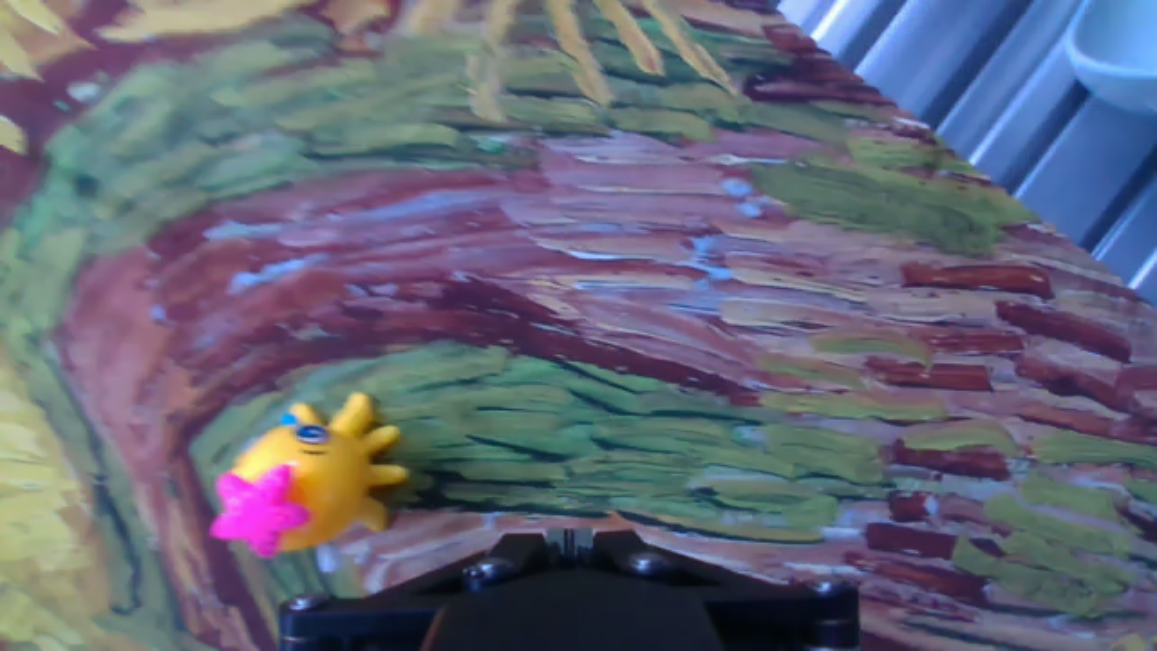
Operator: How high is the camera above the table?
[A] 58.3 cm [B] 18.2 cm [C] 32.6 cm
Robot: [C] 32.6 cm
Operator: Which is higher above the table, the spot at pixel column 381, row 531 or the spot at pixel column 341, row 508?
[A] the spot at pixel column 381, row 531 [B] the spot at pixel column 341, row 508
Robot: [B] the spot at pixel column 341, row 508
